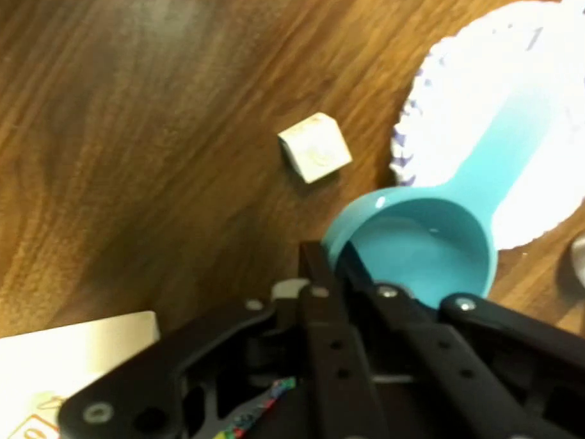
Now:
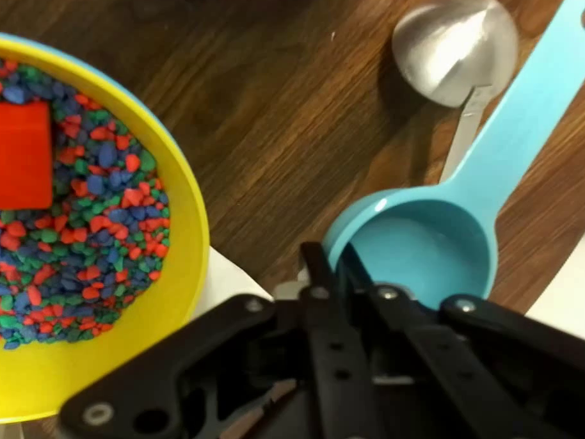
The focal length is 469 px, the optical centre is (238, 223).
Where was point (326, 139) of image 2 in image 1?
hidden
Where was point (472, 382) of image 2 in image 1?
on the gripper
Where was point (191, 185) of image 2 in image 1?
hidden
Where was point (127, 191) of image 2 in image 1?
hidden
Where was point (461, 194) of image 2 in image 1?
moved
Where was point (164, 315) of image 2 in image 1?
out of view
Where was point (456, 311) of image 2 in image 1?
on the gripper
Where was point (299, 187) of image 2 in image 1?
hidden
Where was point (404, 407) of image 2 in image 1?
on the gripper
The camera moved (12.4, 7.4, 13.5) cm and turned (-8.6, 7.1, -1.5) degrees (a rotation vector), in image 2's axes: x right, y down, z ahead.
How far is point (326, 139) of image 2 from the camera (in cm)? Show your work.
In image 1: hidden, so can't triangulate
Estimated depth ≈ 28.2 cm
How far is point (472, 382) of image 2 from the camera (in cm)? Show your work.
In image 1: it moves with the camera, so can't triangulate
Estimated depth ≈ 8.6 cm
